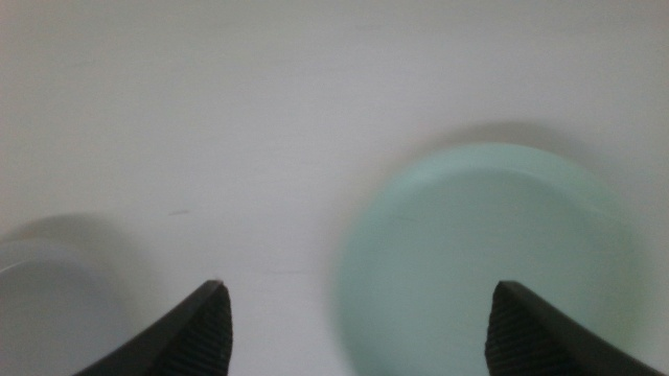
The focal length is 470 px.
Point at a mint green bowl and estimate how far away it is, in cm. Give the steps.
Pixel: (486, 256)
Endpoints: (339, 259), (644, 259)
Size in the image = 644 - 339 = 305 px
Real size ≈ 18.5 cm
Distance from the camera = focal length · real size / size in the image = 470 · 18.5 / 305 = 28.5 cm
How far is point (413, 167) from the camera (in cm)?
32.1
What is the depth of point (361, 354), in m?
0.30
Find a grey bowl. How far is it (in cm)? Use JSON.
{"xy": [47, 303], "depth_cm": 34.7}
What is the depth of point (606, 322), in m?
0.28
